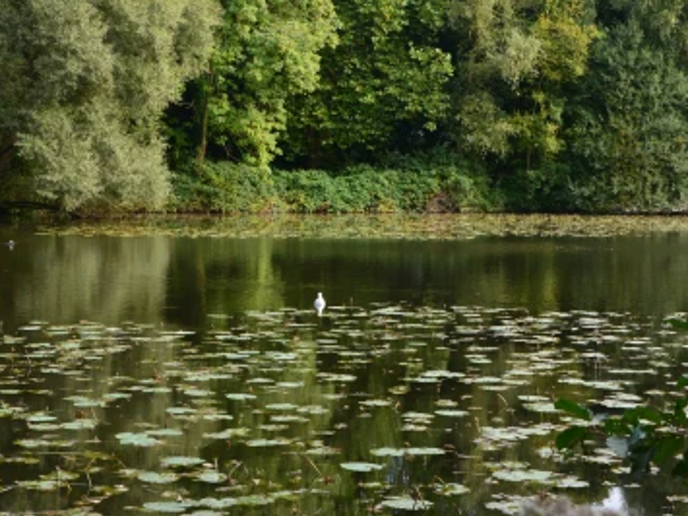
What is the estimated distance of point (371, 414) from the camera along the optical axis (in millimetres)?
7386

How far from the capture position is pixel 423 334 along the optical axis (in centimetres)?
1055

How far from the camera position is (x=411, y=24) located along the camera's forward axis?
1260 inches

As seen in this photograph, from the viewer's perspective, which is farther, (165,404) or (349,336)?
(349,336)

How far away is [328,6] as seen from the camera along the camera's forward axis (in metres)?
29.4

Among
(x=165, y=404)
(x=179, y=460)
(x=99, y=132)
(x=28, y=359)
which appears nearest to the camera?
(x=179, y=460)

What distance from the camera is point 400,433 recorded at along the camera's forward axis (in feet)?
22.6

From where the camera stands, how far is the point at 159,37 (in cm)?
2289

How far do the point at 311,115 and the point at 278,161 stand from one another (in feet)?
6.05

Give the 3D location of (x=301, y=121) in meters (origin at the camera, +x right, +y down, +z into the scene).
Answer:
(-1.14, -3.64, 31.29)

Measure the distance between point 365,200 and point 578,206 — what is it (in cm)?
596

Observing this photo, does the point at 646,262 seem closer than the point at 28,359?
No

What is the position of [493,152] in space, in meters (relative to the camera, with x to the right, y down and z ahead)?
(3.99, -2.84, 31.90)

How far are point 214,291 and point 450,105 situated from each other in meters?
19.0

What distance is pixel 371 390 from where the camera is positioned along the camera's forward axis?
8.13 metres

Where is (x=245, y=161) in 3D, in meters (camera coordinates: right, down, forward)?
(-2.50, -2.43, 29.65)

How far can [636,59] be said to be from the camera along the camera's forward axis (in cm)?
3109

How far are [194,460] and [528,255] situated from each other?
44.2ft

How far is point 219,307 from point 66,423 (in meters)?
5.29

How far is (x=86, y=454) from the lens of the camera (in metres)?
6.17

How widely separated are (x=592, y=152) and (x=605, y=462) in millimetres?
25715

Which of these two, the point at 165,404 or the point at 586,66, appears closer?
the point at 165,404

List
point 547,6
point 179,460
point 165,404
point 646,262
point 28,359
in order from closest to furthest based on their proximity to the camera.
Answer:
point 179,460 → point 165,404 → point 28,359 → point 646,262 → point 547,6
